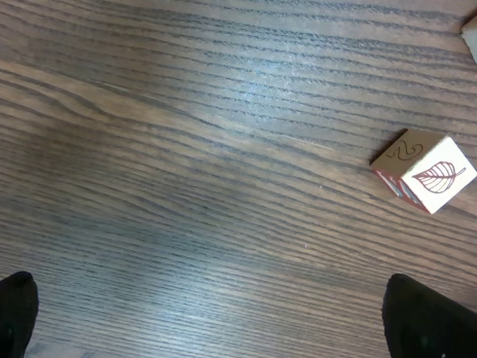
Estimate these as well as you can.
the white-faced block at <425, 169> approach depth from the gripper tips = 78 mm.
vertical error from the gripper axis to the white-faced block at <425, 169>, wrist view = 2 mm up.
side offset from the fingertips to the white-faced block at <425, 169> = 109 mm right.
